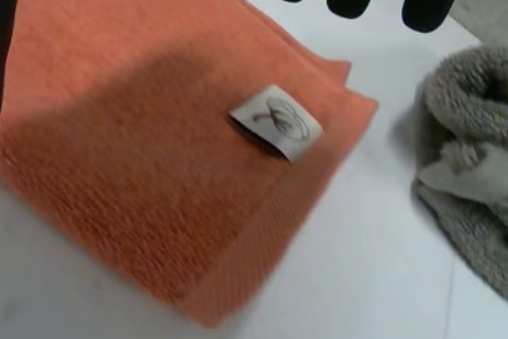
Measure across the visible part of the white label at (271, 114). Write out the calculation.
Physical span ≈ 3.6 cm
Endpoints: (251, 99), (310, 144)
Apparent span = sqrt((310 - 251)^2 + (144 - 99)^2) = 74 px
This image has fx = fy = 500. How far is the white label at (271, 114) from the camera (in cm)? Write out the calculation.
Distance = focal length * physical span / apparent span = 500 * 3.6 / 74 = 24.3 cm
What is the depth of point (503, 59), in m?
0.231
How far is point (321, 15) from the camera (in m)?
0.366
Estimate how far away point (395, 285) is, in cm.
21.1
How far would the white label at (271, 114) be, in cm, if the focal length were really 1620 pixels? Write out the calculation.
Distance = focal length * physical span / apparent span = 1620 * 3.6 / 74 = 78.8 cm
